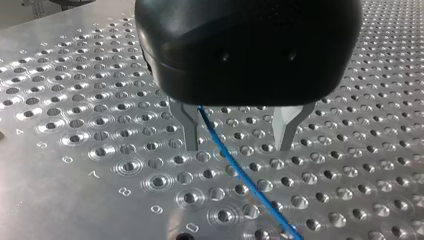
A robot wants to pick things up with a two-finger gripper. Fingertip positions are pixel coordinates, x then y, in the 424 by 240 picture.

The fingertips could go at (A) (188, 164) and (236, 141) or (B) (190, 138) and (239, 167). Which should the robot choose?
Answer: A

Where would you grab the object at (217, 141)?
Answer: [[220, 183], [255, 164]]

